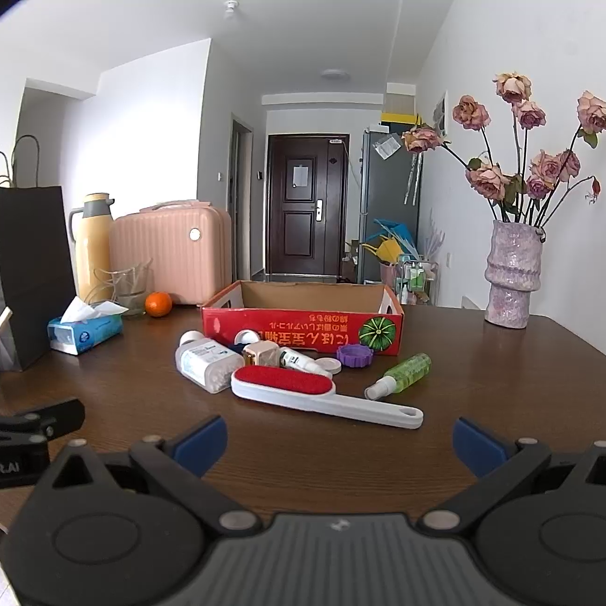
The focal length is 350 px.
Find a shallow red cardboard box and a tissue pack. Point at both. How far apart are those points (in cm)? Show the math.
Shallow red cardboard box: at (317, 316), depth ~ 54.4 cm
Tissue pack: at (72, 337), depth ~ 48.6 cm
Difference across the image ~ 44.9 cm
Depth difference = 54.4 - 48.6 = 5.8 cm
Straight-line distance = sqrt(difference across the image**2 + depth difference**2) = sqrt(44.9**2 + 5.8**2) = 45.3 cm
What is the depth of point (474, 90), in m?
1.395
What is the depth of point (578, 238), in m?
0.730
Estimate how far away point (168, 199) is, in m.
2.719
